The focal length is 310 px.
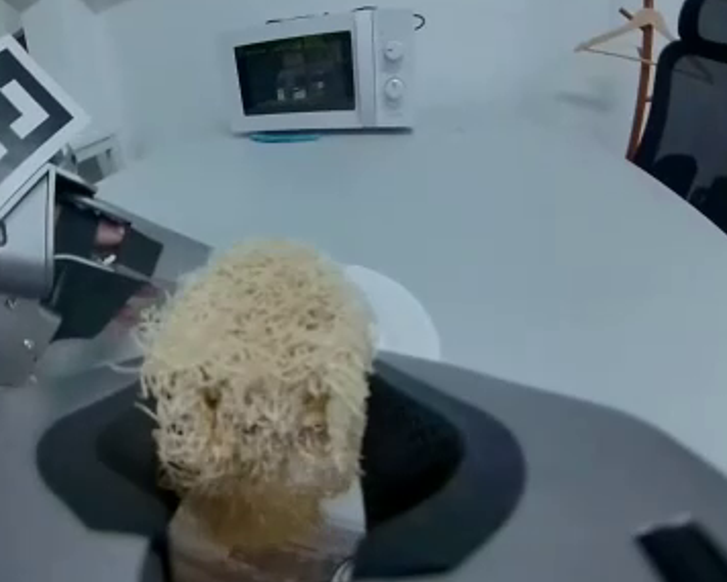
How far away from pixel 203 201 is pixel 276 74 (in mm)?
376

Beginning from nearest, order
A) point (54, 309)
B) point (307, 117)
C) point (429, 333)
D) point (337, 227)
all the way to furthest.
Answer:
point (54, 309) → point (429, 333) → point (337, 227) → point (307, 117)

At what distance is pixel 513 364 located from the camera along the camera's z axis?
206 mm

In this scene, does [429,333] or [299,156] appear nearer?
[429,333]

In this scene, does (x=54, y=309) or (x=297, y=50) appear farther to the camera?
(x=297, y=50)

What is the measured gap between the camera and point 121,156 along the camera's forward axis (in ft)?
3.140

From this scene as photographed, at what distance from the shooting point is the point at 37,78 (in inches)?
2.52

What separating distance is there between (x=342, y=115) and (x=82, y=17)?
1421 mm

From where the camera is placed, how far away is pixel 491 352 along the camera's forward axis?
213 millimetres

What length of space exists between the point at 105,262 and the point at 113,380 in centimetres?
8.7

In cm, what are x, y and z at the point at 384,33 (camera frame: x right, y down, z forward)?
(7.0, -46.0, 45.4)

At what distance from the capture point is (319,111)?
57.3cm

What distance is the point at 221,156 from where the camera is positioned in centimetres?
52.5

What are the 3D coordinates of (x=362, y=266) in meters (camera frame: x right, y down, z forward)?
(-0.001, -0.021, 0.273)

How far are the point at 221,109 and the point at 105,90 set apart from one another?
0.674m

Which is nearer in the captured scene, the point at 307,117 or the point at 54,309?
the point at 54,309

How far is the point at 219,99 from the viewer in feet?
3.173

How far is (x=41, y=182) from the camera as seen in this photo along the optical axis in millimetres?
78

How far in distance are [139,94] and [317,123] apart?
3.604 feet

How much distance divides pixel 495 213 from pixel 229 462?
34.4 cm

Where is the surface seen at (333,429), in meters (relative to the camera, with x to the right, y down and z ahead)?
(-0.007, 0.040, 0.090)

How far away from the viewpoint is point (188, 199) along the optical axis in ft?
1.227

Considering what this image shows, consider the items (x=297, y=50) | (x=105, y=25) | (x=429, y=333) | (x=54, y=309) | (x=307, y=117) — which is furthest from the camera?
(x=105, y=25)
